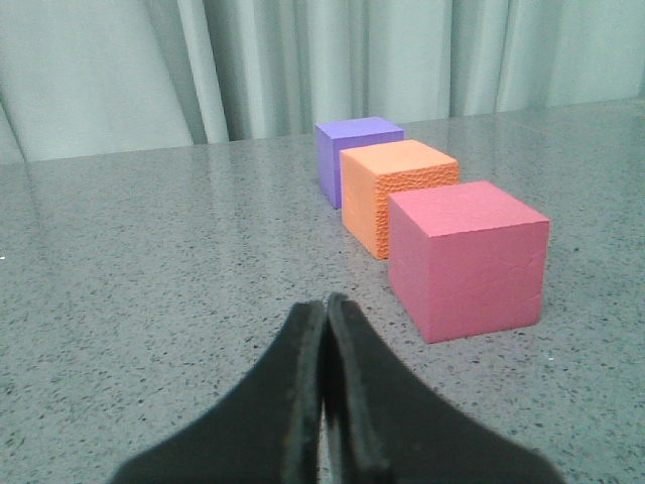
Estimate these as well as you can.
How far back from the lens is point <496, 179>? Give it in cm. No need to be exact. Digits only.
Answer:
46
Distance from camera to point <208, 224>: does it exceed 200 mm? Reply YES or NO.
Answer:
YES
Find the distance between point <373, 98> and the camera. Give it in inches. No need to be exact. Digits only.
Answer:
27
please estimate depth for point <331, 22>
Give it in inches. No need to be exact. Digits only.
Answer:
24
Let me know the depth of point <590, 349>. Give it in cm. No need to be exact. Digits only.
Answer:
24
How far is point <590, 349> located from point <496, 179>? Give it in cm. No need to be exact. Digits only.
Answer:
24
